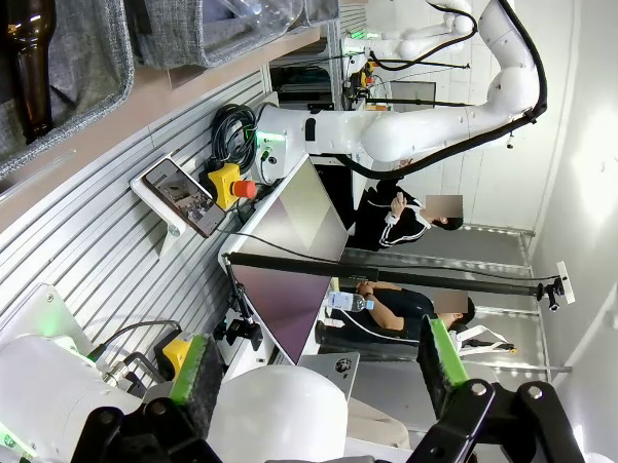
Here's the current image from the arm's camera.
| depth to pixel (453,425) | 0.078 m |
| camera-nearest of pixel (514,143) and pixel (327,91) | Pixel (327,91) |
| depth at pixel (255,219) | 0.896 m |
| pixel (468,79) depth from viewpoint | 2.912 m |
| pixel (121,309) observed depth | 0.536 m |
| estimated depth of pixel (97,10) | 0.226 m |
| line length pixel (121,309) to pixel (468,79) | 3.284 m |
